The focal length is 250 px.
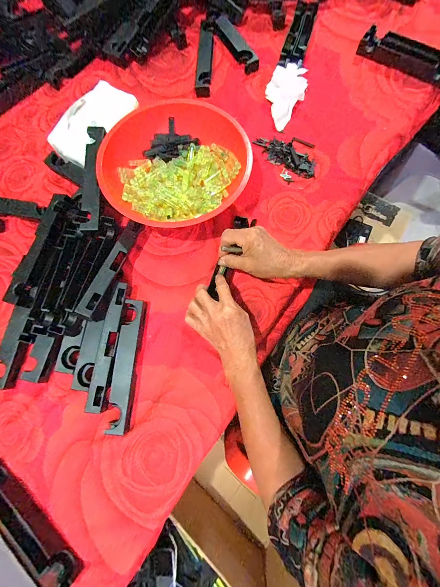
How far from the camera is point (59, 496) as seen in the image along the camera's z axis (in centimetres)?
35.6

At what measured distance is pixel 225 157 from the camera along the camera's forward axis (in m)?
0.46

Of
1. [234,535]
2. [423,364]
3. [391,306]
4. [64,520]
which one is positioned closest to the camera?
[423,364]

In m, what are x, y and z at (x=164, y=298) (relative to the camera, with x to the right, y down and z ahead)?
(-0.094, 0.009, 0.428)

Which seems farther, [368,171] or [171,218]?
[368,171]

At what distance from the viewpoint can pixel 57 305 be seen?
38.2 centimetres

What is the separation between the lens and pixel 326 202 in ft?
1.56

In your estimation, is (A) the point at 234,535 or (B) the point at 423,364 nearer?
(B) the point at 423,364

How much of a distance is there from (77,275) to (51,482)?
0.30 m

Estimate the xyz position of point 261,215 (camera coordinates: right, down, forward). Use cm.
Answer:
(7.7, -14.5, 47.2)

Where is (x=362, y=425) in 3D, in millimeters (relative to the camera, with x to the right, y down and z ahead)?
(115, 106, 205)

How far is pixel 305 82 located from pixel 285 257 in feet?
1.38

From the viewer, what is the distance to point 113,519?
35.0cm

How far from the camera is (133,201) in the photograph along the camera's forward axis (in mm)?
447

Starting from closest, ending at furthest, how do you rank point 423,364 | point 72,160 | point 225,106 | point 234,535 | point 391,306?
1. point 423,364
2. point 391,306
3. point 72,160
4. point 225,106
5. point 234,535

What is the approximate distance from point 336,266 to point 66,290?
0.41 m

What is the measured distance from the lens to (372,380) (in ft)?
0.73

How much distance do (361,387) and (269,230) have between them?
312 millimetres

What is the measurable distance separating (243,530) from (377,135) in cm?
111.1

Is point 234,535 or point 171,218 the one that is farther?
point 234,535

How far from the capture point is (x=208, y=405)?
0.38 metres

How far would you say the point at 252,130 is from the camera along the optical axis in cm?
51.6

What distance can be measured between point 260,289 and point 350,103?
0.45 meters
